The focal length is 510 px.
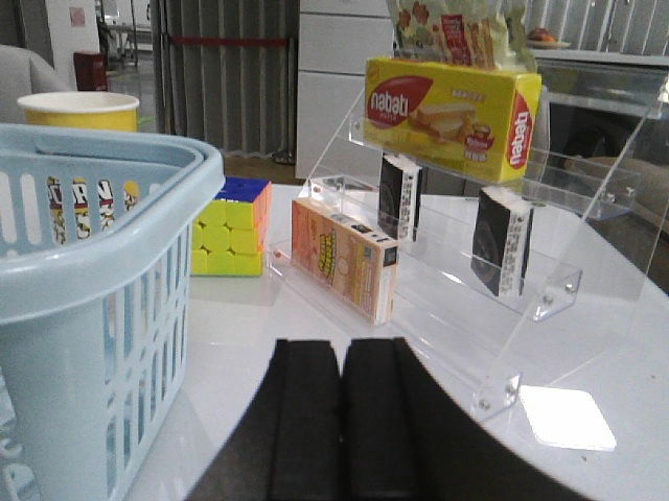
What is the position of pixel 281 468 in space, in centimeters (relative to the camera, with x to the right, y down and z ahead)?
(-0.7, 3.4, 7.7)

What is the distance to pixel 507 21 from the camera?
475 mm

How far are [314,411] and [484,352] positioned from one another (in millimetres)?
416

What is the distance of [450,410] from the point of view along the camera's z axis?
0.288ft

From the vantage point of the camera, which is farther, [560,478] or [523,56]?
[523,56]

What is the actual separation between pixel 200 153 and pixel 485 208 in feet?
0.743

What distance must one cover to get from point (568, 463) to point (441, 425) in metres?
0.331

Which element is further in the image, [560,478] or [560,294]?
[560,294]

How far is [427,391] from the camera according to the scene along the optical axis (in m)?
0.093

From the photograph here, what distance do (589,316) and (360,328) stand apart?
0.807 feet

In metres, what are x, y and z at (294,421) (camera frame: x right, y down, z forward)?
(-0.006, 0.031, 0.087)

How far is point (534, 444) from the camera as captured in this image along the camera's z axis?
14.60 inches

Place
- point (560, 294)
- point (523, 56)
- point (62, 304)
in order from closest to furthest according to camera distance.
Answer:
1. point (62, 304)
2. point (560, 294)
3. point (523, 56)

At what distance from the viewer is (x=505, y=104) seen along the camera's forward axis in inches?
17.12

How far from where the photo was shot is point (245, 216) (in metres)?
0.550

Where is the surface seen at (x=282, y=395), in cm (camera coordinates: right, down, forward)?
(-0.9, 2.9, 9.4)

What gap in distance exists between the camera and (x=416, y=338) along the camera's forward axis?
487 mm

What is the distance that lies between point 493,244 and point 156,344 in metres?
0.260

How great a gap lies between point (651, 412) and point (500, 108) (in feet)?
0.894

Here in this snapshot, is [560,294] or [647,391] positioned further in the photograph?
[647,391]

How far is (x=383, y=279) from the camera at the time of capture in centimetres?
47.7

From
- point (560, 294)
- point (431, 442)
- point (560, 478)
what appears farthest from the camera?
point (560, 294)

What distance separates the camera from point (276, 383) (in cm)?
9.7
